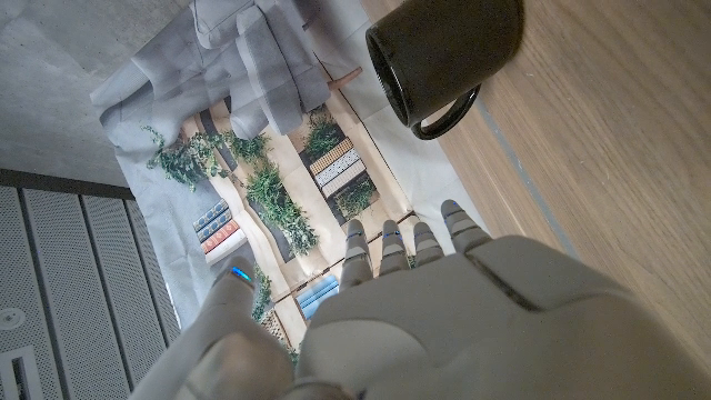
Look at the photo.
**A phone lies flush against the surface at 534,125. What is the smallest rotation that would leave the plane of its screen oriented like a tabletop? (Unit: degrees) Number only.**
0

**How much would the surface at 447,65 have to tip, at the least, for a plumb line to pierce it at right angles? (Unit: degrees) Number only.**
86

